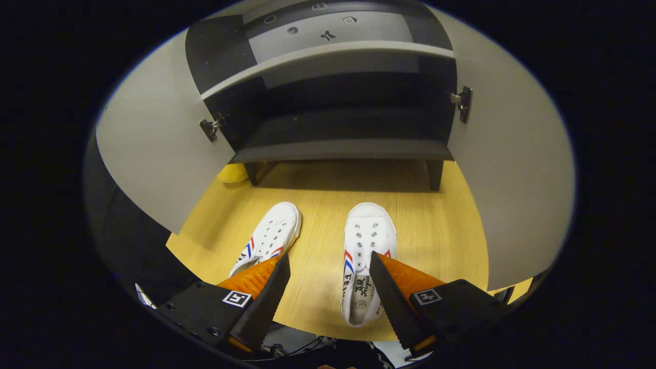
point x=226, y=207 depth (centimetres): 39
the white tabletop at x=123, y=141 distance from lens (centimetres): not found
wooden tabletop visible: 1
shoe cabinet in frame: 1
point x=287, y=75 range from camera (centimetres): 36
